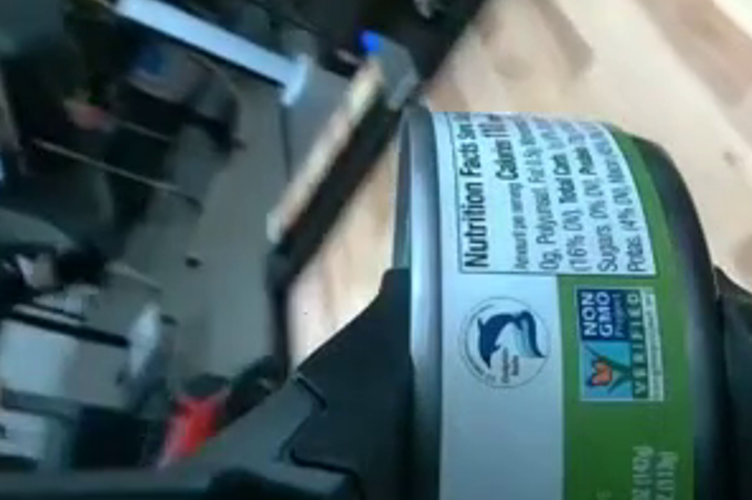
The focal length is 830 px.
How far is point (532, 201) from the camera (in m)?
0.096
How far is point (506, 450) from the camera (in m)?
0.082
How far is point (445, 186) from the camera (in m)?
0.097
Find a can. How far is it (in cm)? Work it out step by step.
Location: (552, 250)
Edge pixels: (414, 368), (721, 357)
Apparent size = √((721 - 414)² + (368 - 357)²) = 307 px
Actual size ≈ 3.2 cm
Depth = focal length · actual size / apparent size = 830 · 3.2 / 307 = 8.7 cm
